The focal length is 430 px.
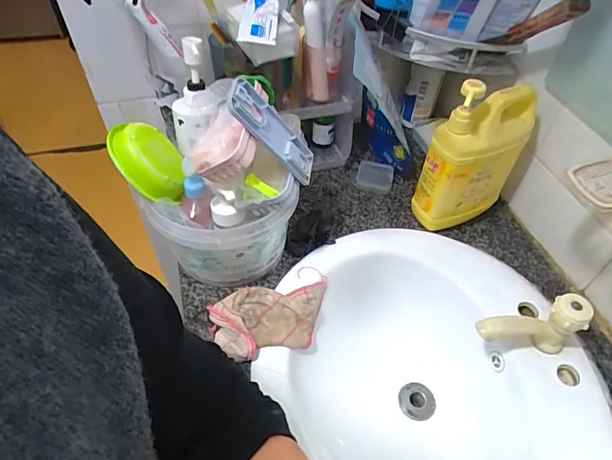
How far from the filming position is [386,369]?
0.694m

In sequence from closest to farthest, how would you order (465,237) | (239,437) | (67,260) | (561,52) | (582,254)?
1. (67,260)
2. (239,437)
3. (561,52)
4. (582,254)
5. (465,237)

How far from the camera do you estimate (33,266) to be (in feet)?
0.587

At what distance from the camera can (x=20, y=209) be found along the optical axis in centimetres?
18.1

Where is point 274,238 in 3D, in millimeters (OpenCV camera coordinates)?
(-45, 13, 611)

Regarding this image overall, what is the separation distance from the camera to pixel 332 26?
0.706 metres

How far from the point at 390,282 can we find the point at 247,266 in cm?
23.1

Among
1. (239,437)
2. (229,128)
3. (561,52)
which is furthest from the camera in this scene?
(561,52)

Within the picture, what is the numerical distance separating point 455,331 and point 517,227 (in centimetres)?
22.7

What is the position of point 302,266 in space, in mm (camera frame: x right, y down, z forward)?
(-5, 58, 671)

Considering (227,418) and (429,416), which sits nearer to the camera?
(227,418)

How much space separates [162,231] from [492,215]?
561mm

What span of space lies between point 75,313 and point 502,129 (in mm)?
586

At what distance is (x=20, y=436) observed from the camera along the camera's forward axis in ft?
0.536

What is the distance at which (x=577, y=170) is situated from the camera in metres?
0.486

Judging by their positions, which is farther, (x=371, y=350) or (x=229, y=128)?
(x=371, y=350)

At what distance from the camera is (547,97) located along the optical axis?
65.6 centimetres

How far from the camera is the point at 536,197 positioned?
0.744m

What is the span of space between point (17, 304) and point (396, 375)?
617mm

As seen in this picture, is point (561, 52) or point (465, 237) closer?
point (561, 52)

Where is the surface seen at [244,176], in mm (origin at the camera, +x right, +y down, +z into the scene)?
(-75, -65, 522)

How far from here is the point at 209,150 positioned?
0.492 meters

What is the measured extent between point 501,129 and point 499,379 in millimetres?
360
